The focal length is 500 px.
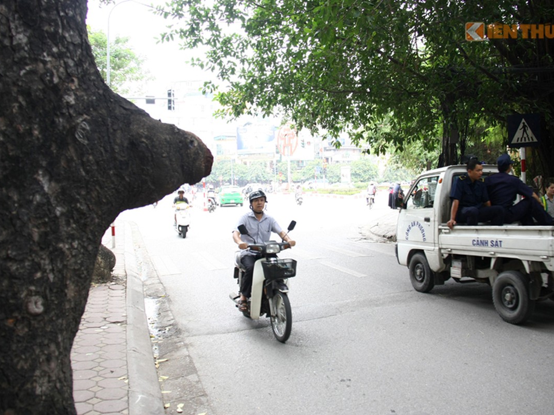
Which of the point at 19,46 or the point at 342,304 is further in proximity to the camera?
the point at 342,304

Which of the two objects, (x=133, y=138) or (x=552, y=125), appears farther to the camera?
(x=552, y=125)

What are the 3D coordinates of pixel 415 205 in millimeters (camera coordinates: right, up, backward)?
(2042, 27, -7374)

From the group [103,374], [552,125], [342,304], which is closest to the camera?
[103,374]

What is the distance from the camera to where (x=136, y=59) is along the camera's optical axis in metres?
28.3

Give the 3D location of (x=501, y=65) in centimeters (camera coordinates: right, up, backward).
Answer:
(489, 310, -1087)

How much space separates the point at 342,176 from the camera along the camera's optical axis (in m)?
79.5

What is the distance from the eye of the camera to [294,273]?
5499 millimetres

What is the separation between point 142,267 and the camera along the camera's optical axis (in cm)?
1063

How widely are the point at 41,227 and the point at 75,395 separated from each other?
2330mm

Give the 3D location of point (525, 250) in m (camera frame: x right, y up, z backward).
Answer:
(2.61, -0.45, -5.24)

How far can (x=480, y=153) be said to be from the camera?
18.3 meters

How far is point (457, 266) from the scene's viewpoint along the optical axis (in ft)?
21.3

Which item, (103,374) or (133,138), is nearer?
(133,138)

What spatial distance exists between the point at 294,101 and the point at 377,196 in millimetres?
36364

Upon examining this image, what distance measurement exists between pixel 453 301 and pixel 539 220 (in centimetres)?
156

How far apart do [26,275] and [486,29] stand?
867 centimetres

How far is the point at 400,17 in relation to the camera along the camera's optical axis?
25.4ft

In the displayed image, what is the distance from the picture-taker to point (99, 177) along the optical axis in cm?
205

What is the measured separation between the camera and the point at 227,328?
19.4 ft

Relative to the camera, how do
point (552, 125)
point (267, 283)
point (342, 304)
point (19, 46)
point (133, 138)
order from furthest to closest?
point (552, 125), point (342, 304), point (267, 283), point (133, 138), point (19, 46)

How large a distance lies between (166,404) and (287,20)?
8.73 metres

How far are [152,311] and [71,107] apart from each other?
5.45 m
